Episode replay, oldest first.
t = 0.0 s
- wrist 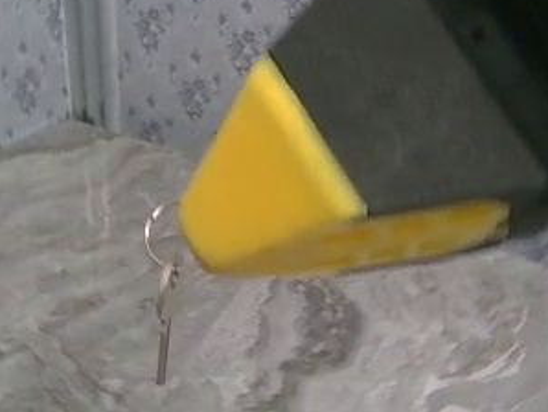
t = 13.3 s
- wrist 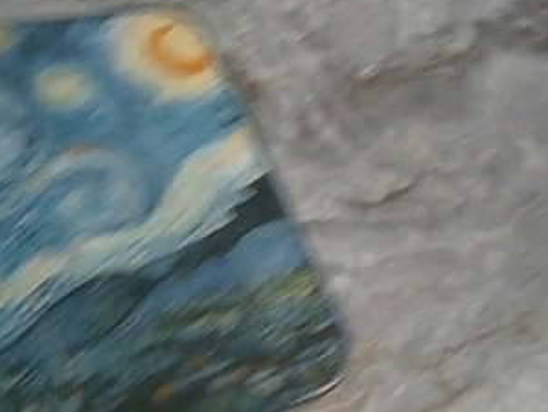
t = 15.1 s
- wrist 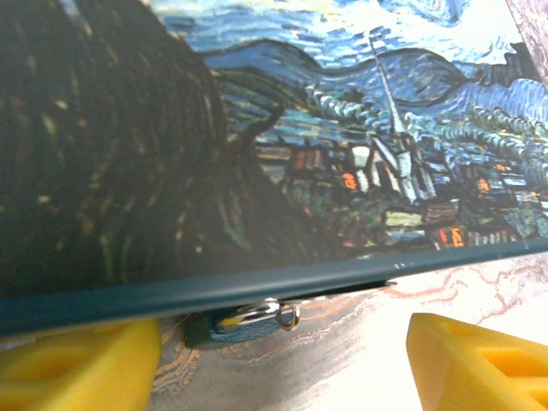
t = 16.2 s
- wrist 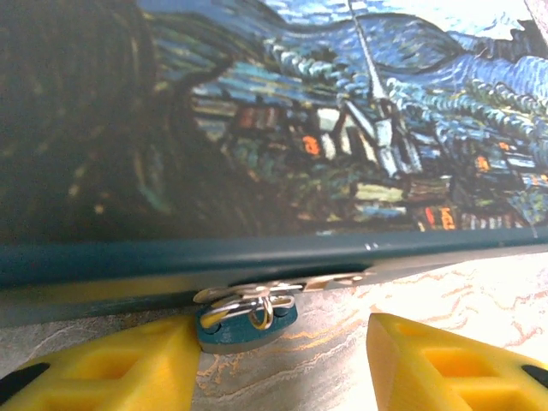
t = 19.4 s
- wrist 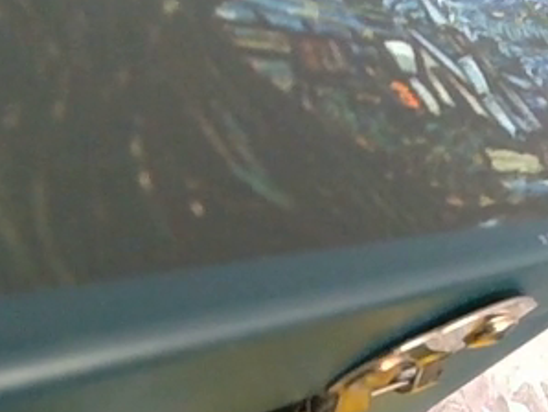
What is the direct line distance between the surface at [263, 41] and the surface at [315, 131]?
0.010 m.
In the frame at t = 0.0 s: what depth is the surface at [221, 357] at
0.484 m.
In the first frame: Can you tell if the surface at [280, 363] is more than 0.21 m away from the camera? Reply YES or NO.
YES.
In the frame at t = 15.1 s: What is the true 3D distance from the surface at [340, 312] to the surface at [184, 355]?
0.062 m.
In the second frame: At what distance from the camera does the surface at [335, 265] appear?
0.294 m.
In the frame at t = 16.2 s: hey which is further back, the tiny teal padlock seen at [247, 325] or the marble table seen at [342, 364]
The marble table.
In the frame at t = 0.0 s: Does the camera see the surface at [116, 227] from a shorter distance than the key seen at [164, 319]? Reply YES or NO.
NO.
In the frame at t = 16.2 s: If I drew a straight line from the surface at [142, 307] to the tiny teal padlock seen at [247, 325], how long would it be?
0.028 m.
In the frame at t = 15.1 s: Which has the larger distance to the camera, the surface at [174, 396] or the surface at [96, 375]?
The surface at [174, 396].
